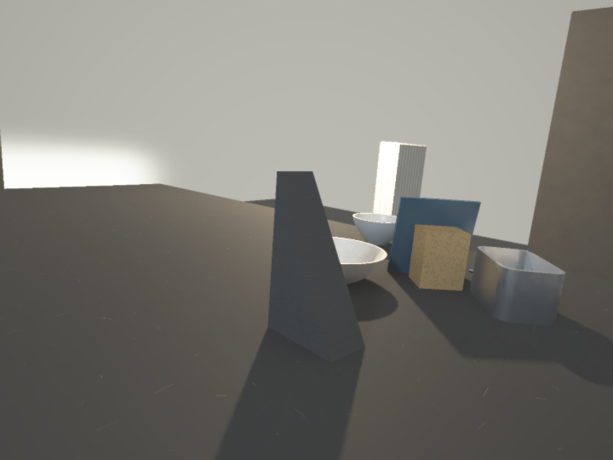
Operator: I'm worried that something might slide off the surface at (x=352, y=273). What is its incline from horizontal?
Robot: 56°
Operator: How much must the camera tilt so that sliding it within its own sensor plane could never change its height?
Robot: 78°
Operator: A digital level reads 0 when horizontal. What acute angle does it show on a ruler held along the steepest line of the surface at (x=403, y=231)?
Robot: 79°
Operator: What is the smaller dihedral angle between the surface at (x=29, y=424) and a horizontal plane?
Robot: 0°
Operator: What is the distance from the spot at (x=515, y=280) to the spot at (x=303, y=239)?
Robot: 270 mm
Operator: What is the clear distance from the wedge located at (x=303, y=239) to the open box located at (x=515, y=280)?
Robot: 199 mm
